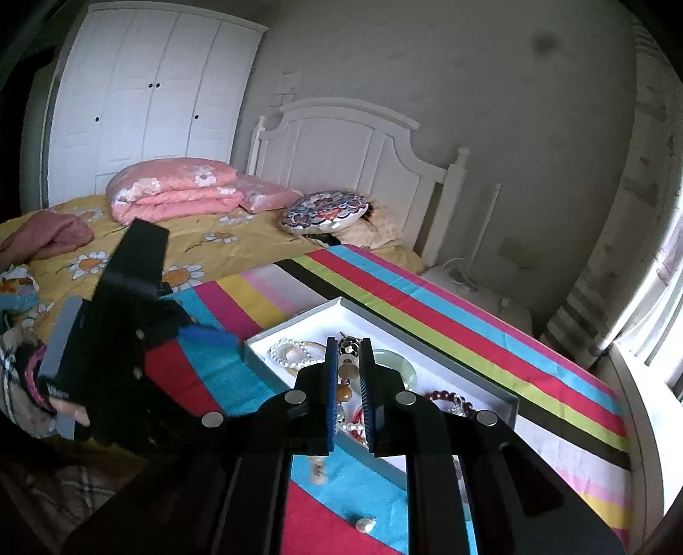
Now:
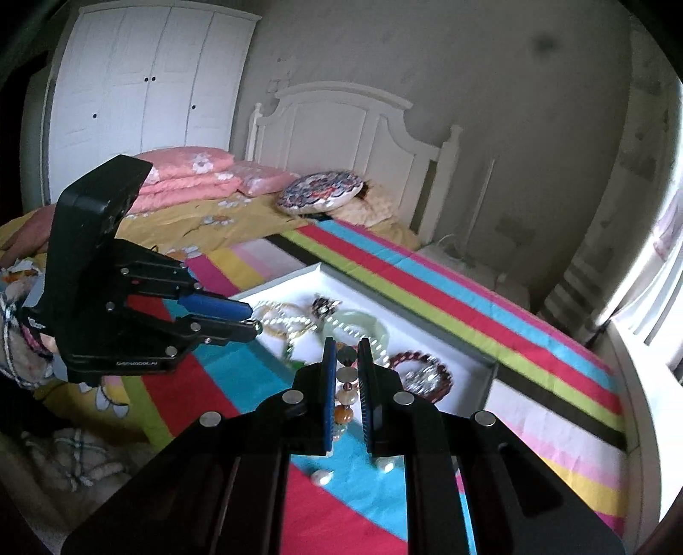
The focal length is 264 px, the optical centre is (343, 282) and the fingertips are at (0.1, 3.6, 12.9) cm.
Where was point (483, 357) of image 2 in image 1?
[506, 393]
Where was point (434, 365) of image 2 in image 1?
[460, 403]
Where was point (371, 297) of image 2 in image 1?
[395, 334]
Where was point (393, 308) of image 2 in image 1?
[417, 346]
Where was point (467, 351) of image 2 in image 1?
[491, 388]
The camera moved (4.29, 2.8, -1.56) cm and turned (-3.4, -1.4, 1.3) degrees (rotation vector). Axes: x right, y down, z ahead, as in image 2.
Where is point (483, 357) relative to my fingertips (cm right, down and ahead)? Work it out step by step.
In image 1: (506, 393)
Lens distortion: too large to triangulate
Depth ≈ 28.4 cm
Right of the camera ≈ 17.3 cm
Down from the camera ≈ 9.3 cm
Offset = (right, down, depth) - fingertips = (17.3, 9.3, 28.4) - (0.1, 3.6, 12.9) = (17.2, 5.7, 15.5) cm
Between the fingers? no
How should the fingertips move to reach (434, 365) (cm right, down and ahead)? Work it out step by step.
In image 1: (460, 403)
Lens distortion: too large to triangulate
Depth ≈ 28.1 cm
Right of the camera ≈ 10.4 cm
Down from the camera ≈ 9.6 cm
Offset = (right, down, depth) - fingertips = (10.4, 9.6, 28.1) - (0.1, 3.6, 12.9) = (10.3, 6.0, 15.2) cm
Between the fingers? no
